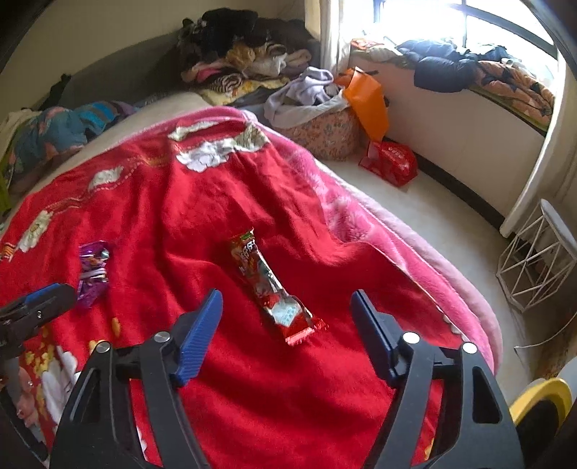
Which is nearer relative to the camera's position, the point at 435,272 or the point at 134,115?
the point at 435,272

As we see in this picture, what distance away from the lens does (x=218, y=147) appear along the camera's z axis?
343 mm

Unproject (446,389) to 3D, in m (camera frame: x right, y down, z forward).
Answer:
(0.062, 0.060, 0.053)

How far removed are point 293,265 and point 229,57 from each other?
1.546 metres

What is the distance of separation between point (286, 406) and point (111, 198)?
35.7 centimetres

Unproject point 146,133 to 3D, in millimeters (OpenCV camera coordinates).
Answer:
(-399, -293, 485)

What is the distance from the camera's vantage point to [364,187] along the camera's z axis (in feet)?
3.652

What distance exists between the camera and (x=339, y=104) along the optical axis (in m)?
1.033

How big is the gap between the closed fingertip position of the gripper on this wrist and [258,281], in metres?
0.036

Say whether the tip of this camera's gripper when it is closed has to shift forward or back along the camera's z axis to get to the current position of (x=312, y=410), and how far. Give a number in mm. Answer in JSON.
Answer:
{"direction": "back", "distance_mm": 23}

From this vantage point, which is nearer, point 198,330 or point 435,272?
point 198,330

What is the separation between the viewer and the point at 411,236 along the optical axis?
0.217 meters

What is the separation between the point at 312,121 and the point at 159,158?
3.219 ft

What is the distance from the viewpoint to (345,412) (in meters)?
0.103

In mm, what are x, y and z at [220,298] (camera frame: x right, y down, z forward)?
(-35, 33, 110)

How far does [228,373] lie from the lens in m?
0.121

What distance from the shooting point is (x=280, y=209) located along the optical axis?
20.3cm

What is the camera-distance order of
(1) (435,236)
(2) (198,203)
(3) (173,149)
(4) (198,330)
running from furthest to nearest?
1. (1) (435,236)
2. (3) (173,149)
3. (2) (198,203)
4. (4) (198,330)

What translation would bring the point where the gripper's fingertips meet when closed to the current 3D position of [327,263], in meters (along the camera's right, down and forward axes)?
(0.030, -0.016, 0.039)

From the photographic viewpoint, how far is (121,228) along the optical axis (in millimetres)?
217

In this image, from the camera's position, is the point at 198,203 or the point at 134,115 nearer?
the point at 198,203

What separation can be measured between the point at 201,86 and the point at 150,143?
45.25 inches

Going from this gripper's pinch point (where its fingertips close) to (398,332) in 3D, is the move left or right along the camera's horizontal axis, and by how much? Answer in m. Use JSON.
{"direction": "right", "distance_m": 0.044}

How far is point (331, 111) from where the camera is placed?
1.057 m

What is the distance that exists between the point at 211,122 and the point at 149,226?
0.330 m

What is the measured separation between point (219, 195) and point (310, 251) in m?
0.124

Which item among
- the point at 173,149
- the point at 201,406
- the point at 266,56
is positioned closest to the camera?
the point at 201,406
